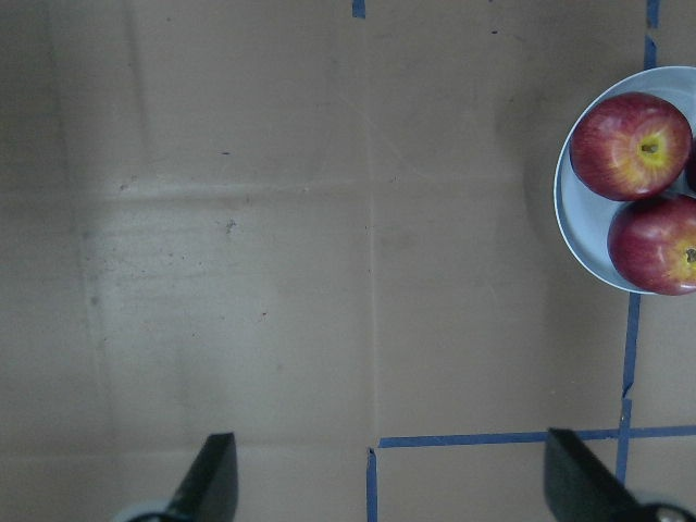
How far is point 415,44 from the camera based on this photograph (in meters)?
0.405

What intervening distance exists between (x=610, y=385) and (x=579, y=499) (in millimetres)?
389

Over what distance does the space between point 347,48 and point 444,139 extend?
0.353 feet

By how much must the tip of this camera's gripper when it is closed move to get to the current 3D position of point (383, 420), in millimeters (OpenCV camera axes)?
(19, 88, 305)

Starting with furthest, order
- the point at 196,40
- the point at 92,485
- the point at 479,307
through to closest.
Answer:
the point at 92,485 > the point at 479,307 > the point at 196,40

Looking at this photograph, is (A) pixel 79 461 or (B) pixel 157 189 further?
(A) pixel 79 461

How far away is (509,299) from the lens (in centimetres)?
44.5

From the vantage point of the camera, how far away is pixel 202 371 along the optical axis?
456 millimetres

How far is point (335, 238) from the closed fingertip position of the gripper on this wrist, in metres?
0.286

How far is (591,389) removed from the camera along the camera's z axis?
461 millimetres

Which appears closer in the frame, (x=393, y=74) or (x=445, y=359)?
(x=393, y=74)

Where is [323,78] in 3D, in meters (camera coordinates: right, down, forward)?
(-0.021, -0.149, 0.410)

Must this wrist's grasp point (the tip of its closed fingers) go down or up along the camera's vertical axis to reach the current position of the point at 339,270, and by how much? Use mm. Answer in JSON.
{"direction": "up", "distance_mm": 51}

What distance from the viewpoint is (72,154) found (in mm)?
420

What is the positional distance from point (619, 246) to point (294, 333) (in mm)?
278

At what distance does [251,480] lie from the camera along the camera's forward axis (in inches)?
18.74

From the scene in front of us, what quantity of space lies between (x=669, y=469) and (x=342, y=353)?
1.093ft

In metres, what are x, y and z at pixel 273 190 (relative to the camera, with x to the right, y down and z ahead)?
(-0.064, -0.061, 0.426)

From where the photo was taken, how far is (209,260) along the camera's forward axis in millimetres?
437

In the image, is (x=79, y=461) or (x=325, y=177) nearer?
(x=325, y=177)

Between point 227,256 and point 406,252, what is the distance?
0.506ft

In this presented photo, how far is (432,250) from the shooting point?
1.431ft

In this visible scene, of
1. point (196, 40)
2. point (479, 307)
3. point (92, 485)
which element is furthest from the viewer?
point (92, 485)

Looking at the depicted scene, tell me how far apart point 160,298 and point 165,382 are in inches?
3.08

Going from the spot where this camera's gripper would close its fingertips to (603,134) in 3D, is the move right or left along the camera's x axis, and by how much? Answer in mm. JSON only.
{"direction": "right", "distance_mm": 168}

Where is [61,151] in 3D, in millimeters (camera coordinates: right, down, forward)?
(-240, -93, 420)

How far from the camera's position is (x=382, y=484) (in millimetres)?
479
